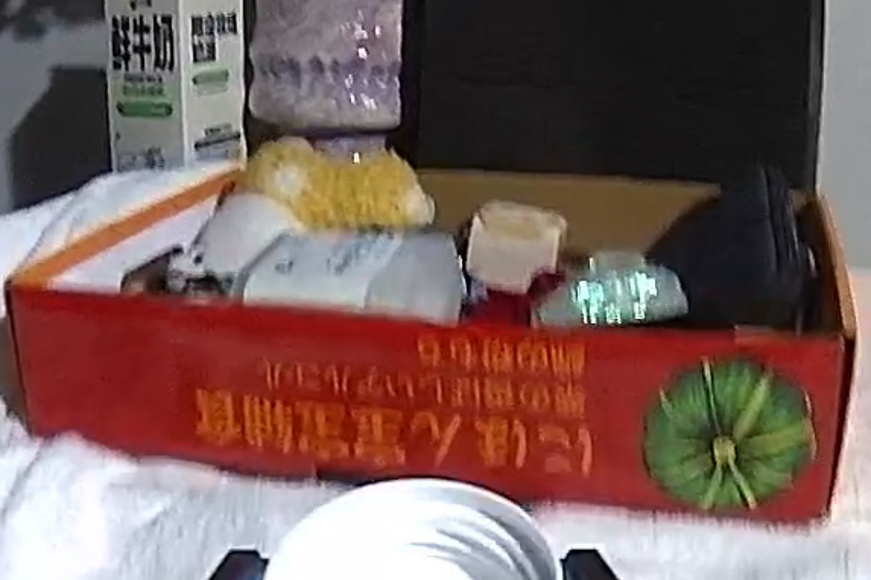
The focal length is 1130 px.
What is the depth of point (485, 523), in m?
0.138
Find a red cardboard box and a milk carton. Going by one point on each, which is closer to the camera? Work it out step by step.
Red cardboard box: pixel (426, 415), depth ≈ 39.0 cm
Milk carton: pixel (175, 53), depth ≈ 71.8 cm
Comparison: 39.0 < 71.8
Closer to the camera: red cardboard box
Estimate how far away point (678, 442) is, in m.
0.365
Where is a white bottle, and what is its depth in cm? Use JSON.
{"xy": [356, 266], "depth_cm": 45.6}
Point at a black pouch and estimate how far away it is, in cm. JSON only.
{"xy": [744, 239], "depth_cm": 45.9}
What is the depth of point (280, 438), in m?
0.412
